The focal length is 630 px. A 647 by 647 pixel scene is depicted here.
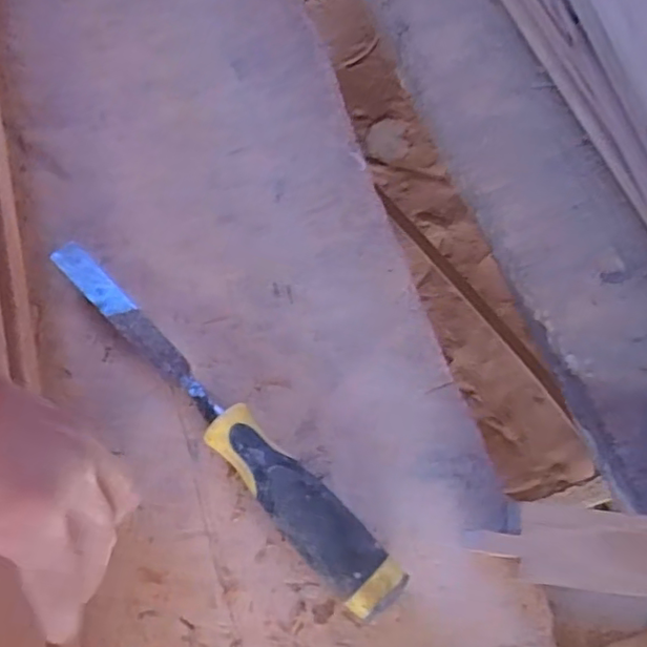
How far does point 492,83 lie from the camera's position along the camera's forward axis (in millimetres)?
433

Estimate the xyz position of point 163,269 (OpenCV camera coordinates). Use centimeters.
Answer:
(-9.7, -3.3, 38.1)

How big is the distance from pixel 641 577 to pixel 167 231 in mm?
320

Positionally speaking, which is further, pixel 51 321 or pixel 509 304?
pixel 509 304

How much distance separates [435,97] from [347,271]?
0.484 ft

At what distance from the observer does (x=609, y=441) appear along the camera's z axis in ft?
1.159

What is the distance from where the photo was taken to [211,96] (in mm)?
424

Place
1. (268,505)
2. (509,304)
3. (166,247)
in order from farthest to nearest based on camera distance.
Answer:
1. (509,304)
2. (166,247)
3. (268,505)

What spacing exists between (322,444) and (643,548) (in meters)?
0.168

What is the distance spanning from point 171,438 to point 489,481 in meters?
0.176

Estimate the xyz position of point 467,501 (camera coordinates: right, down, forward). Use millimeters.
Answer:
(78, 96, 339)

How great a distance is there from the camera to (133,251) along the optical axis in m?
0.385

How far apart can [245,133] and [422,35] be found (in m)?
0.146

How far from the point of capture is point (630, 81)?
0.342 meters

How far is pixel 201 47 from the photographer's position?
1.436 feet

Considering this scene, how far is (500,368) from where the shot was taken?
3.505ft

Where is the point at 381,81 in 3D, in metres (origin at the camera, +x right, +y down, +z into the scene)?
(0.121, -0.503, 1.302)

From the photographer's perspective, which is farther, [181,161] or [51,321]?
[181,161]

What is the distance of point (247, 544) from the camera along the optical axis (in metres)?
0.328

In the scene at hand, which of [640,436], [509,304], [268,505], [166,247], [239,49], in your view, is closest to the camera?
[268,505]

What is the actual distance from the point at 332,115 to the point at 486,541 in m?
0.286

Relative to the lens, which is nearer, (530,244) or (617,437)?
(617,437)

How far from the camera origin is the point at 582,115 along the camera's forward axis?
1.324 feet
